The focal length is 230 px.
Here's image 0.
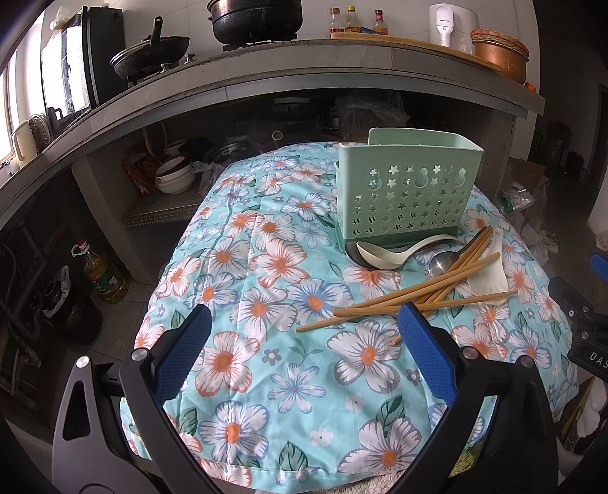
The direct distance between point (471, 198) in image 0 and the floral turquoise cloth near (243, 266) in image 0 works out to 16.0 inches.
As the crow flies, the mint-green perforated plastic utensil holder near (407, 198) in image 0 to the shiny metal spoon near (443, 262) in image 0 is 3.9 inches.
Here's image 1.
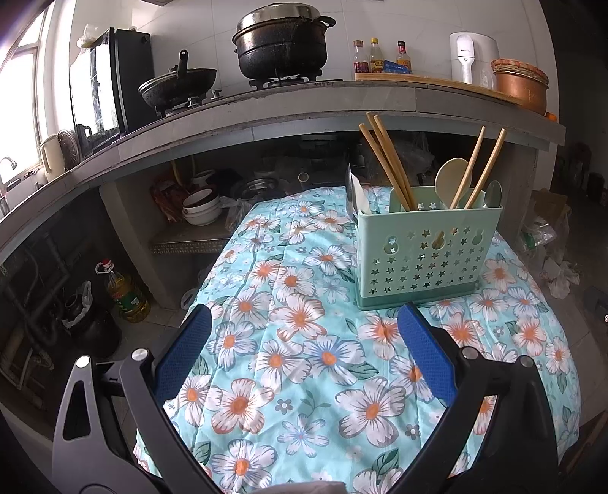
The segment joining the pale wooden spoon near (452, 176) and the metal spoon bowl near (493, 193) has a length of 2.4 inches.
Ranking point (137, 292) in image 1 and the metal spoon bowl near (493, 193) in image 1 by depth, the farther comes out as point (137, 292) in image 1.
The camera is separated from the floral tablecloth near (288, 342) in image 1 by 10.1 inches.
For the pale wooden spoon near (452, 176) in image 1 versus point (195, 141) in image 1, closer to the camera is the pale wooden spoon near (452, 176) in image 1.
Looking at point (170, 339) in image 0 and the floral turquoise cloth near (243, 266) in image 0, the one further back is the floral turquoise cloth near (243, 266) in image 0.
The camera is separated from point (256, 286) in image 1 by 12.9 inches.
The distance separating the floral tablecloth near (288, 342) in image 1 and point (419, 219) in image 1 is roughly 7.9 inches.
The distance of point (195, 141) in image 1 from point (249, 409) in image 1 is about 22.1 inches.
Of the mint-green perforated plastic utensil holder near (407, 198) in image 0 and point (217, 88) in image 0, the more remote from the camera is point (217, 88) in image 0.
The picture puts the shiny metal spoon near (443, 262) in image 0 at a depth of 10.3 inches.
